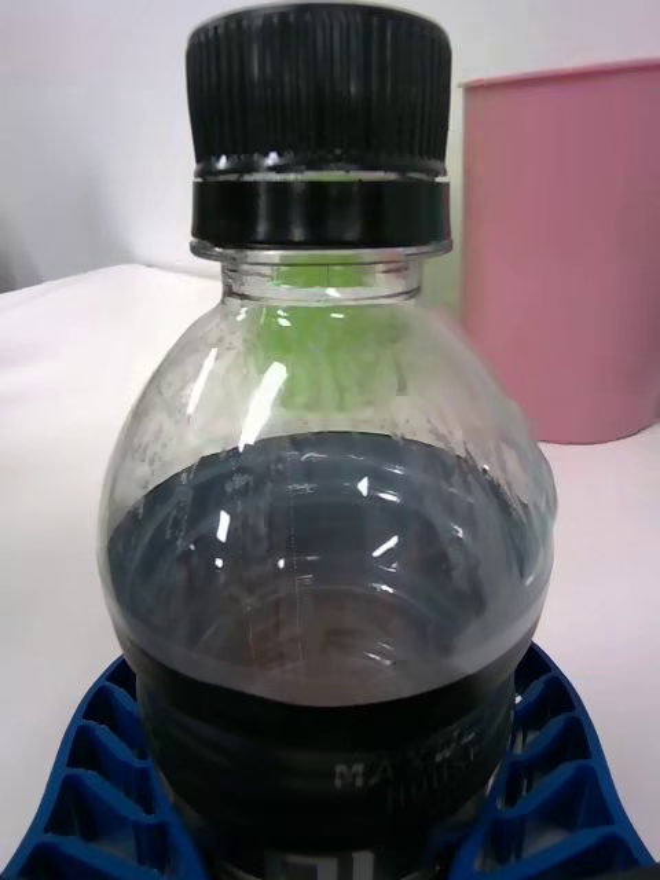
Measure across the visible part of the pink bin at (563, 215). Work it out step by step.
Real span ≈ 21.8 cm
Edge pixels: (561, 73), (561, 442)
Span in the image = 442 - 73 = 369 px
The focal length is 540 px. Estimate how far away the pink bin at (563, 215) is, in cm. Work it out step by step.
Distance = focal length × real span / span in the image = 540 × 21.8 / 369 = 31.9 cm
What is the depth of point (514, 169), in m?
0.308
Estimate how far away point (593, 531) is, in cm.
30.0
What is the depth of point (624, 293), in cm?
32.0
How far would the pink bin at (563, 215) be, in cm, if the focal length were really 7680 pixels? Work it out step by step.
Distance = focal length × real span / span in the image = 7680 × 21.8 / 369 = 453.7 cm
